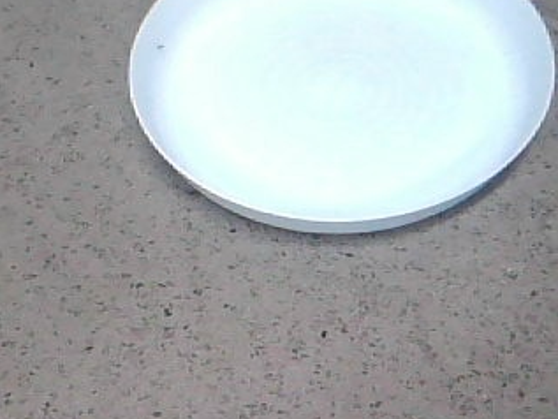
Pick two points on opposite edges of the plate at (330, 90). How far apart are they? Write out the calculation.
Physical size ≈ 17.9 cm
Edges: (131, 91), (551, 91)
Size in pixels = 551 − 131 = 420 px
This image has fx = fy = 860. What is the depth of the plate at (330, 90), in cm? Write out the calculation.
Depth = focal length × physical size / size in pixels = 860 × 17.9 / 420 = 36.7 cm
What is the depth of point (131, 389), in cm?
31.9
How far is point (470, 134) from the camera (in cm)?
37.0
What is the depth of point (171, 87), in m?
0.392
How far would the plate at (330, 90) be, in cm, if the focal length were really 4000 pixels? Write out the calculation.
Depth = focal length × physical size / size in pixels = 4000 × 17.9 / 420 = 170.5 cm
